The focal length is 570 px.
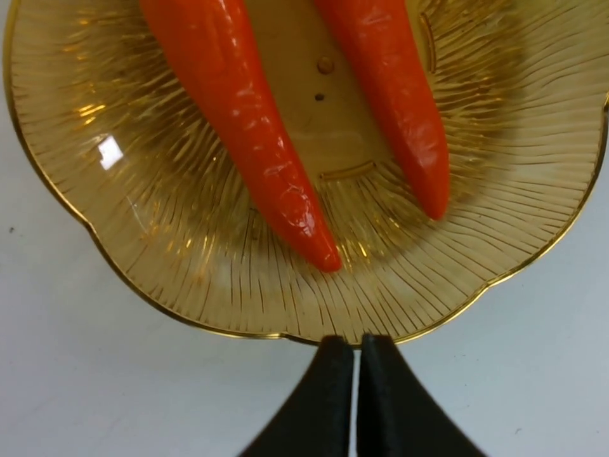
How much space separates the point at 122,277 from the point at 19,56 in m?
0.092

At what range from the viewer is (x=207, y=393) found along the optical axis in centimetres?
28.8

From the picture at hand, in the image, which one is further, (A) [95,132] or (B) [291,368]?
(B) [291,368]

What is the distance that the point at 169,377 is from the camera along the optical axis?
286mm

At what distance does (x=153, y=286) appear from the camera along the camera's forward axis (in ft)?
0.785

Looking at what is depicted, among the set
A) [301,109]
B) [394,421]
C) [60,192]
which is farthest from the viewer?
[301,109]

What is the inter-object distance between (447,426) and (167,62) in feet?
0.722

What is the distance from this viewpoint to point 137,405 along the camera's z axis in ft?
0.942

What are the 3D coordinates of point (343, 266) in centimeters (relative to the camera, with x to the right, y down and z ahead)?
(1.9, 1.8, 27.2)

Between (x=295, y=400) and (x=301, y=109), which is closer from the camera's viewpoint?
(x=295, y=400)

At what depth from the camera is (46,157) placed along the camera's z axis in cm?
23.1

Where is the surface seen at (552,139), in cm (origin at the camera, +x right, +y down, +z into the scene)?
(11.2, -4.1, 25.4)

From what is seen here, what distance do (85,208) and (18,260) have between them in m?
0.064

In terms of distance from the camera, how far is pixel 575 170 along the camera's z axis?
0.247 m

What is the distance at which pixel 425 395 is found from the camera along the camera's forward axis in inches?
3.53

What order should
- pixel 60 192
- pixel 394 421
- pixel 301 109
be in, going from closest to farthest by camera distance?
1. pixel 394 421
2. pixel 60 192
3. pixel 301 109

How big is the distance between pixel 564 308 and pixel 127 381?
8.86 inches

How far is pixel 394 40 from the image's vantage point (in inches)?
9.01

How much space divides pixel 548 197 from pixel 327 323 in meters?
0.114

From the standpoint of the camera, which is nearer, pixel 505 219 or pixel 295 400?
pixel 295 400

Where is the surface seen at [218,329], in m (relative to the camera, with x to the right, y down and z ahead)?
(-0.035, 0.042, 0.239)

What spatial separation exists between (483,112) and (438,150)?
0.040m

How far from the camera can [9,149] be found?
0.880 feet
